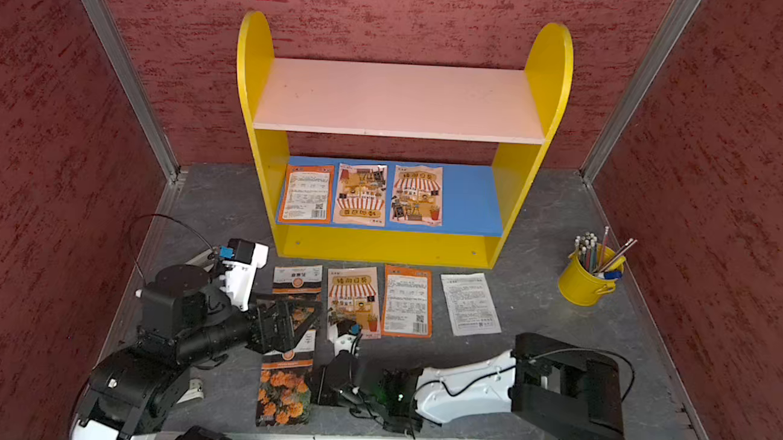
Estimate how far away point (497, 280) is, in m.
1.017
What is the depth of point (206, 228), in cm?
111.1
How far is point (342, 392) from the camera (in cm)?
64.7
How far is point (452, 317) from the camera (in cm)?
95.4
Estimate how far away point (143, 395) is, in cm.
43.5
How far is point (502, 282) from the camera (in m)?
1.010
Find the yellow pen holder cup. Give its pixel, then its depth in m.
(583, 289), 0.911 m
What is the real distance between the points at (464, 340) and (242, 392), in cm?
46.2
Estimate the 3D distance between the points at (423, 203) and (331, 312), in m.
0.315
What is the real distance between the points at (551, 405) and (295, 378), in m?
0.513
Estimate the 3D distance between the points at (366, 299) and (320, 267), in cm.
13.4
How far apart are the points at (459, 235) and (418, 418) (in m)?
0.524
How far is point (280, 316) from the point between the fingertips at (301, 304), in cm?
8.4
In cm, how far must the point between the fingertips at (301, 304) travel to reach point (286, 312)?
10.1
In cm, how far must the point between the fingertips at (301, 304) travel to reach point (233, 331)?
12.6
